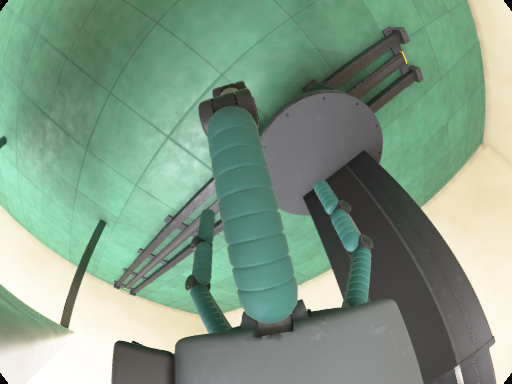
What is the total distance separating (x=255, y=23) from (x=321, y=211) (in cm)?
64.4

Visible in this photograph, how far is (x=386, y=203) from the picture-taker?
0.381 metres

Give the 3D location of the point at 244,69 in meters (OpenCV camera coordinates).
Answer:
(-0.039, -0.419, 0.552)

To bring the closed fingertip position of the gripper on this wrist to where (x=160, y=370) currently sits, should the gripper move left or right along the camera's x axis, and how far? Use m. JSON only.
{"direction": "left", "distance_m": 0.030}

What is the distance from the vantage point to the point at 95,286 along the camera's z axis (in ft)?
4.426

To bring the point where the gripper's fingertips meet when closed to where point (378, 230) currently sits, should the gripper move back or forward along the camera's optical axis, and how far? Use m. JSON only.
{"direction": "forward", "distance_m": 0.189}

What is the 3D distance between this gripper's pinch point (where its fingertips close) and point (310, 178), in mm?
423

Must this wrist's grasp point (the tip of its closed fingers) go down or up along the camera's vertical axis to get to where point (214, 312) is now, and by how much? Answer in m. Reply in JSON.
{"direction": "down", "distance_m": 0.098}

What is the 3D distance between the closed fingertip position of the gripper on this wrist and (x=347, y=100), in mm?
403

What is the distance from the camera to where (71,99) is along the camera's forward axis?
46.1cm

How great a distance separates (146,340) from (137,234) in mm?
1533

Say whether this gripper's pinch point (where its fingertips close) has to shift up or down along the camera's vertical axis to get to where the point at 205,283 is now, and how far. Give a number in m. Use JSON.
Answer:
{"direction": "down", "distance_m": 0.093}

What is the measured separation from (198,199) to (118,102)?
1.820 feet

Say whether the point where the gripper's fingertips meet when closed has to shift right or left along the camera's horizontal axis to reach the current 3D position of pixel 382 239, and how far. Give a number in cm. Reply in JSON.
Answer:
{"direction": "right", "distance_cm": 28.2}

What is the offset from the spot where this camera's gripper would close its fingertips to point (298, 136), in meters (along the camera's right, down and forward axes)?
(0.111, -0.126, 0.296)

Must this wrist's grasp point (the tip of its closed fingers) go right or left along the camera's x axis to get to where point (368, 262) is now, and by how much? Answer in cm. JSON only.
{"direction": "right", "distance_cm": 8.0}

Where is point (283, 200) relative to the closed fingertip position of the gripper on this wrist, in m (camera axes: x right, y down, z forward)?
(0.089, 0.046, 0.432)

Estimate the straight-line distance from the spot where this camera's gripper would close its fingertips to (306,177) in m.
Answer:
0.414

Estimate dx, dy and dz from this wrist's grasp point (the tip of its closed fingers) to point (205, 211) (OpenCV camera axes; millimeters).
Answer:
(-53, 39, 17)

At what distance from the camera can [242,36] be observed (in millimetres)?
475
